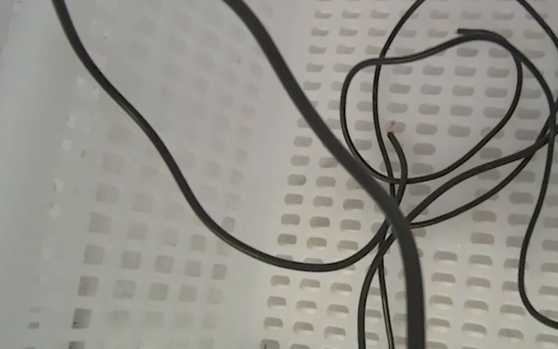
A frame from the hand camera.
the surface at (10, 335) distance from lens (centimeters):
16.9
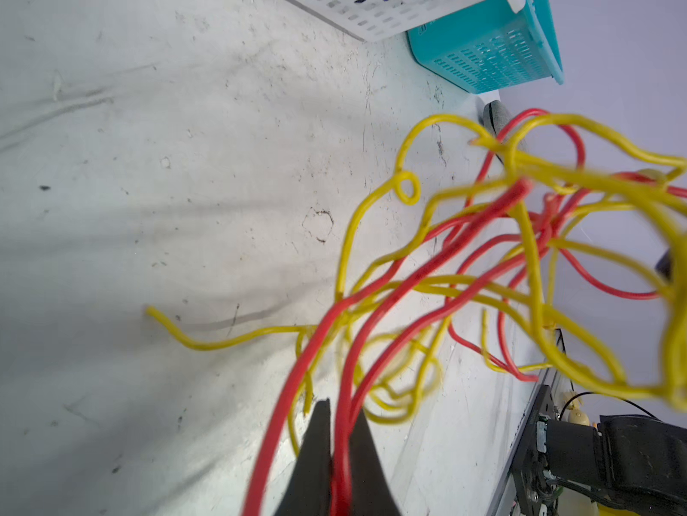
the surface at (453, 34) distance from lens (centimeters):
26.6
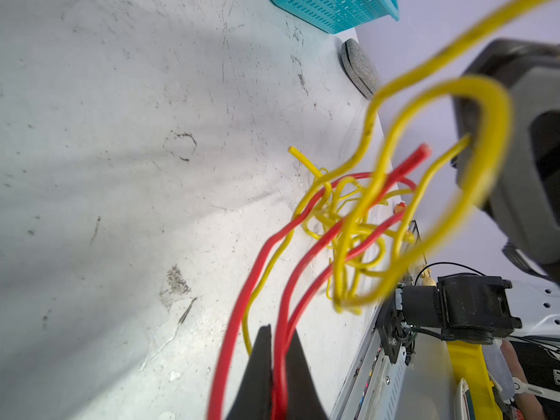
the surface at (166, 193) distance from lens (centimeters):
14.9
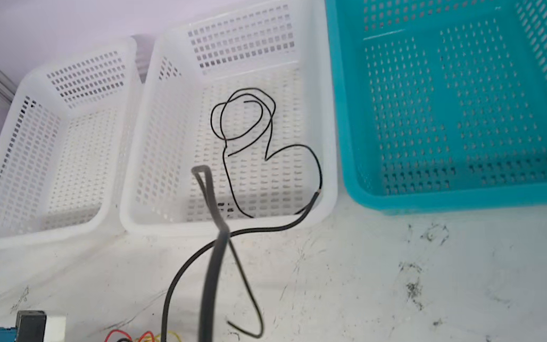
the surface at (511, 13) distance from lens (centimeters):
56.3
